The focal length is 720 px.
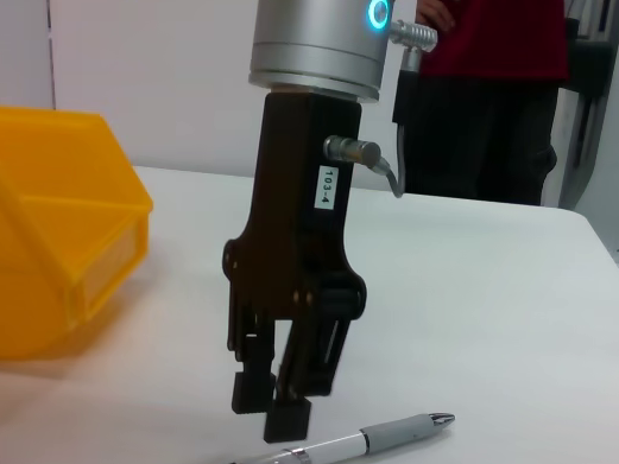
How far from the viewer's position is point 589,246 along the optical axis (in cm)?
66.8

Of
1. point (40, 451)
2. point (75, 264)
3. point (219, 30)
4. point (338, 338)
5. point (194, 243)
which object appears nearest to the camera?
point (338, 338)

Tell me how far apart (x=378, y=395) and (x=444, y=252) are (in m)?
0.249

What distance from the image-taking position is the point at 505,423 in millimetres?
389

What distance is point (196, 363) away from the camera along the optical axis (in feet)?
1.403

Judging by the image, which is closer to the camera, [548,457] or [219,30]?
[548,457]

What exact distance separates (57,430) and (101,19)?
560 mm

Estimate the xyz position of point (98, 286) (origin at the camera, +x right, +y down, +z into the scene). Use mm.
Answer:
(-122, 32, 422)

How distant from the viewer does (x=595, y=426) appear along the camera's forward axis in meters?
0.392

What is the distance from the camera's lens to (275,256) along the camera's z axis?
28.2cm

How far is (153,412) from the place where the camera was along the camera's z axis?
38.0cm

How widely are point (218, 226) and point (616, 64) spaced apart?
156.6cm

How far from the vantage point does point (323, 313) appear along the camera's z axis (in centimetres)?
27.3

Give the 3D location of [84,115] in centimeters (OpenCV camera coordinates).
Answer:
(-14.9, -7.7, 48.5)

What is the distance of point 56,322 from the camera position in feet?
1.296

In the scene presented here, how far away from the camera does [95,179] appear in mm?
494

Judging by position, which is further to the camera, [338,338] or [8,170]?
[8,170]

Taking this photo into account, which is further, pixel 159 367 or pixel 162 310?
pixel 162 310

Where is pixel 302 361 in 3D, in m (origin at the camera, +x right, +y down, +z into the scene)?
(-0.003, 0.050, 0.278)

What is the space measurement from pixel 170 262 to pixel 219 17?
335mm

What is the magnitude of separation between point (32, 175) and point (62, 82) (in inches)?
14.77

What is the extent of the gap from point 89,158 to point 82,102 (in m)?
0.380

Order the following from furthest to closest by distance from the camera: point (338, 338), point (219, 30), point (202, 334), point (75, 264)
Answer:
point (219, 30) > point (202, 334) > point (75, 264) > point (338, 338)
